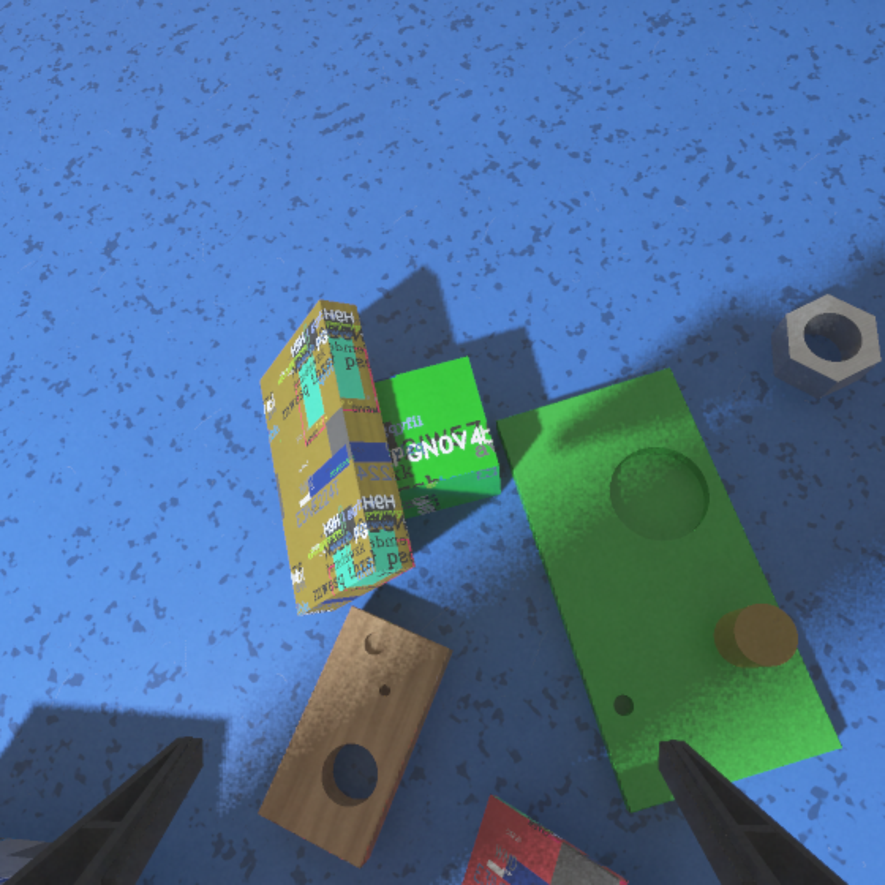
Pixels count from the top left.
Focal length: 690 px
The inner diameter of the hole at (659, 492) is 43 millimetres.
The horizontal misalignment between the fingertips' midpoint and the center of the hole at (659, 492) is 126 millimetres.
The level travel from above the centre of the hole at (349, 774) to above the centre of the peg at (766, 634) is 168 millimetres.
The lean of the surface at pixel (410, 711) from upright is 90°.
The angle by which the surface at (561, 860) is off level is 51°.
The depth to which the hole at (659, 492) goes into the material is 9 millimetres.
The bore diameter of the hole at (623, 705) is 8 millimetres.
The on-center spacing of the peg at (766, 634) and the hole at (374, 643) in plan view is 151 millimetres.
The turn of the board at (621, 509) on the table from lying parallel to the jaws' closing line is 73°.
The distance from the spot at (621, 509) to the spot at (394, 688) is 127 millimetres.
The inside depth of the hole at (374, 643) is 3 millimetres.
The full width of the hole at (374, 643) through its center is 9 millimetres.
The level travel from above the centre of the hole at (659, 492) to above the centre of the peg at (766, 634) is 68 millimetres.
